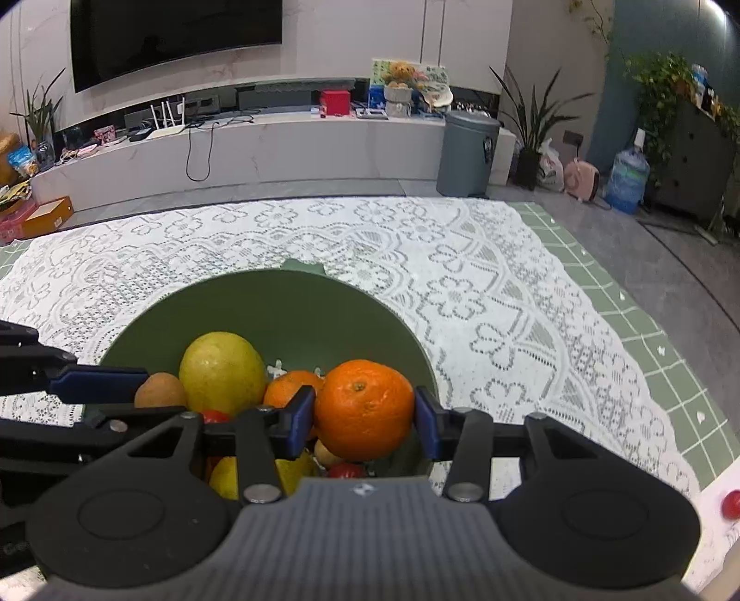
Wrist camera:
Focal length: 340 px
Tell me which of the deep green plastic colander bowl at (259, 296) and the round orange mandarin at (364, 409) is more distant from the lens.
deep green plastic colander bowl
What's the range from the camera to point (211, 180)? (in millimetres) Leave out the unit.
1491
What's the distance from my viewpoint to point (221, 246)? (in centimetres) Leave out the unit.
39.8
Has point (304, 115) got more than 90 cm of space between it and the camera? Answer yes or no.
Yes.
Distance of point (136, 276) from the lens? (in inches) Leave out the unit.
13.8
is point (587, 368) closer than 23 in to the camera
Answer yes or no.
Yes.
